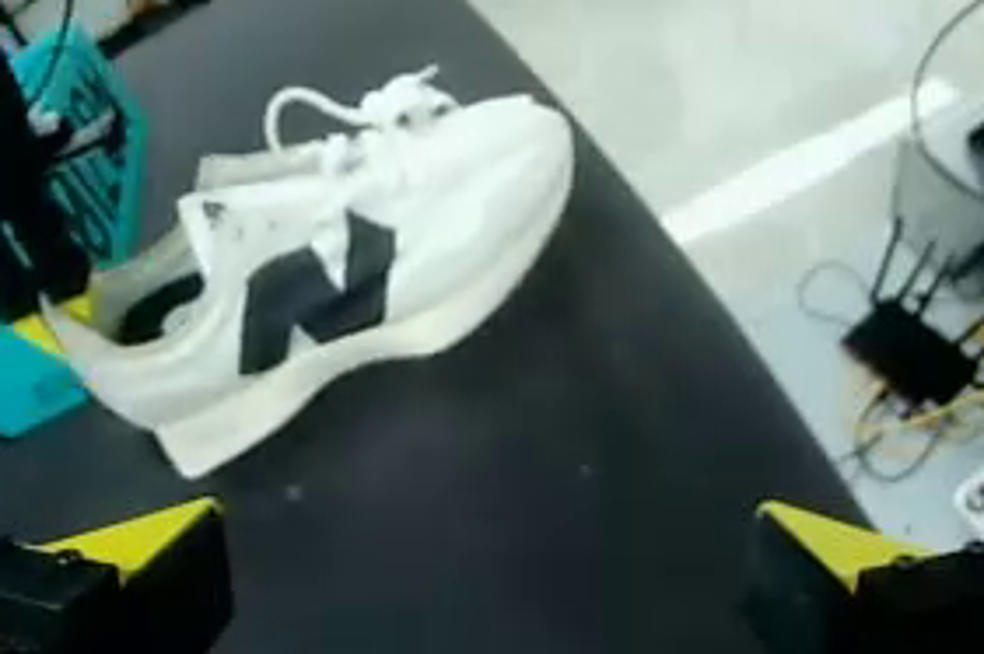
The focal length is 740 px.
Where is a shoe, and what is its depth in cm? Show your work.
Position in the image: (344, 250)
Edges: (239, 159), (419, 355)
Size in the image = √((419 - 239)² + (355 - 159)²) = 266 px
True size ≈ 13.5 cm
Distance = focal length · true size / size in the image = 740 · 13.5 / 266 = 37.6 cm
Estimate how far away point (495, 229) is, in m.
0.366
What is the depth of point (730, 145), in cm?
159.1
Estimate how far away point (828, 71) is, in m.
1.669
